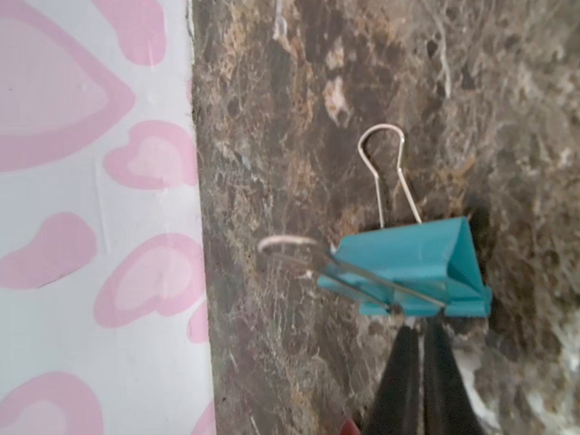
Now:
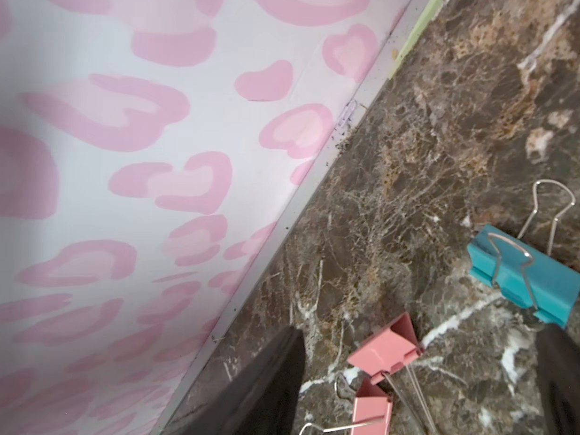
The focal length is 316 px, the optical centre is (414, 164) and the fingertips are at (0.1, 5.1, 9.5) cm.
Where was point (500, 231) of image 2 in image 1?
[362, 234]
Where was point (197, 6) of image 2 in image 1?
out of view
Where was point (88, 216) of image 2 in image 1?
out of view
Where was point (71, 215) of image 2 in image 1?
out of view
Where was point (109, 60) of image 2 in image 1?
out of view
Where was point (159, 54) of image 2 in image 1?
out of view
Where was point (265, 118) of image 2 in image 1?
[89, 292]
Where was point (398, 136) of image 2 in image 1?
[232, 210]
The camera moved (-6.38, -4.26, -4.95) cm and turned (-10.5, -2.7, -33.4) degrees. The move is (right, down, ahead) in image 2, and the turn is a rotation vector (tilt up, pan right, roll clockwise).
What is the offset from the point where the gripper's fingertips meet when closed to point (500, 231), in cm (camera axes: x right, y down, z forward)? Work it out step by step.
Same point in image 1: (362, 234)
Lens distortion: small
Corrected for the turn = (362, 234) rotated by (10.5, 2.7, 33.4) degrees = (364, 143)
Parallax in x = 364 - 500 = -136 px
Pixels from centre = 364 - 414 = -50 px
Depth = (focal length * move right - pixels from centre * move ahead) / parallax = (316 * (-6.38) - (-50) * (-4.95)) / (-136) = (-2016.08 - 247.5) / (-136) = -2263.58 / (-136) = 16.6 cm
Right of the camera ~ 4.5 cm
Down from the camera ~ 3.3 cm
Offset = (right, down, depth) - fingertips = (4.5, 3.3, 16.6) - (0.1, 5.1, 9.5) = (4.4, -1.8, 7.1) cm
Between the fingers? no
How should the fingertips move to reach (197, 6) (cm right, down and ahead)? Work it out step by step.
Same point in image 1: out of view, so can't triangulate
Depth by eye ~ 16.5 cm
Right of the camera ~ -11.4 cm
Down from the camera ~ -7.7 cm
Offset = (right, down, depth) - fingertips = (-11.4, -7.7, 16.5) - (0.1, 5.1, 9.5) = (-11.5, -12.8, 7.0) cm
Between the fingers? no
